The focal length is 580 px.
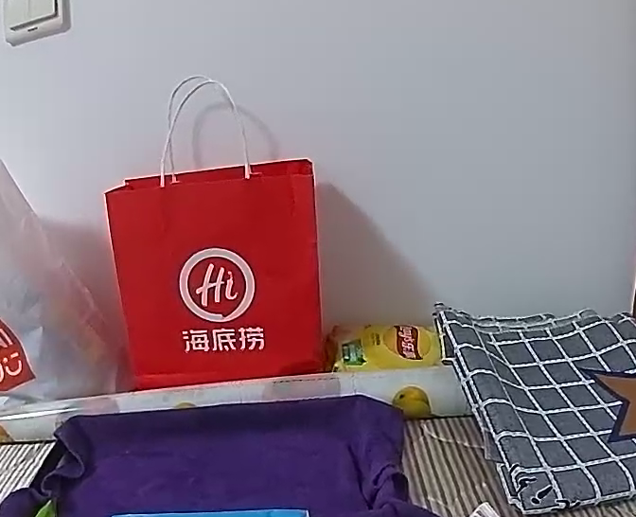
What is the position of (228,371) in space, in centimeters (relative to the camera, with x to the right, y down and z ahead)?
(-10.4, 12.9, 66.3)

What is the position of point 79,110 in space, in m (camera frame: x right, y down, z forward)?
(-0.300, -0.205, 0.689)

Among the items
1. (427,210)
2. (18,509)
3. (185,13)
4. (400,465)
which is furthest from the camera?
(427,210)

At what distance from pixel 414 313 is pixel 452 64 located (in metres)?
0.334

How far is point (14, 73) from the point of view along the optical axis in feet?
2.197

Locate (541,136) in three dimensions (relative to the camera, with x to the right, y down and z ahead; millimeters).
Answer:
(280, -171, 711)

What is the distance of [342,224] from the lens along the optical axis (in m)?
0.739

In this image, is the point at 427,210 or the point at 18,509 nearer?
the point at 18,509

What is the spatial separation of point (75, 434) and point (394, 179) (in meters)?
0.478

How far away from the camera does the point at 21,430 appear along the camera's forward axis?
605mm

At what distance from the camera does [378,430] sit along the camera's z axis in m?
0.552

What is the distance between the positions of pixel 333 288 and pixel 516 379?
0.876 ft

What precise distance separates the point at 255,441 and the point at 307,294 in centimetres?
16.8

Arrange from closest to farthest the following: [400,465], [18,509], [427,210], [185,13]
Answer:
[18,509], [400,465], [185,13], [427,210]

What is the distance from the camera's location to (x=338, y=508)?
0.464 metres

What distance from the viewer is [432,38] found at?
67.9 centimetres

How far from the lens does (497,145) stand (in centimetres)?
71.4

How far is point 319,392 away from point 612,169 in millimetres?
493

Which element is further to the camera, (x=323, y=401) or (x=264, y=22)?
(x=264, y=22)

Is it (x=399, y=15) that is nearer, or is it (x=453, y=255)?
(x=399, y=15)

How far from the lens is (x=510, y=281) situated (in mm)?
761

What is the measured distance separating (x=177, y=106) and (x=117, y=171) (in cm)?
11.0

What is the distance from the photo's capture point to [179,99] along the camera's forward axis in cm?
69.2
